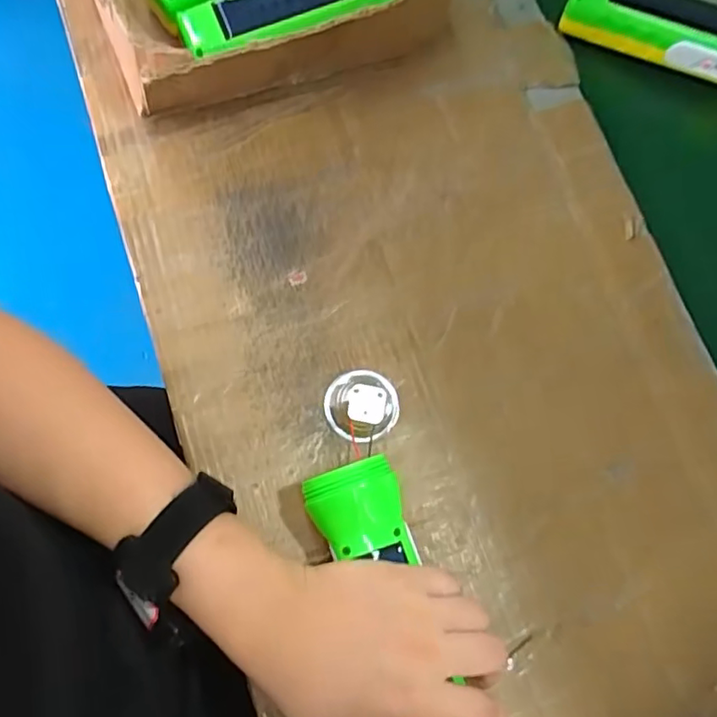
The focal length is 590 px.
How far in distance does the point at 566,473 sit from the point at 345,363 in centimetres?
15.0

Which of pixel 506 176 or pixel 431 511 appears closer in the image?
pixel 431 511

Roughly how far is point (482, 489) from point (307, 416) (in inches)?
4.52

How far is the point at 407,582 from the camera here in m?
0.284

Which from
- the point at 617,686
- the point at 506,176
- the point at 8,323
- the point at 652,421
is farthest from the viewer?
the point at 506,176

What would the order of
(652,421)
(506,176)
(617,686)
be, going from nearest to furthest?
(617,686), (652,421), (506,176)

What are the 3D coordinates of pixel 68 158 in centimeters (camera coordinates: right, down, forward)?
(-76.0, -51.7, 154.4)

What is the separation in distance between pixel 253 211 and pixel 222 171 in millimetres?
40

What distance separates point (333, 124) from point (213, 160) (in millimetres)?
87

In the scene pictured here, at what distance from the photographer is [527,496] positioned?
363 millimetres

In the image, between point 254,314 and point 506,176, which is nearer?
point 254,314

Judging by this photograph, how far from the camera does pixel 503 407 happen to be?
0.381 metres

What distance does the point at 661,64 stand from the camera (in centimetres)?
47.5

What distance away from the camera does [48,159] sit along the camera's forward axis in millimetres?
1538

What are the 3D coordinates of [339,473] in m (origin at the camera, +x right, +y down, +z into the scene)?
(-0.011, 0.060, 0.303)

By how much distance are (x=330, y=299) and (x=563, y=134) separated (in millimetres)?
209

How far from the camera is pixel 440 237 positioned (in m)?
0.412

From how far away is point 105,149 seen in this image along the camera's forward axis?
394 millimetres

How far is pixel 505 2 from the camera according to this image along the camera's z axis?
483 millimetres

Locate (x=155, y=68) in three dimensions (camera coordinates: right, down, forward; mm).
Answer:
(-117, -164, 347)

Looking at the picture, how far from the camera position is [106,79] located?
42.5 centimetres

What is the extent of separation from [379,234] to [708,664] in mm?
324
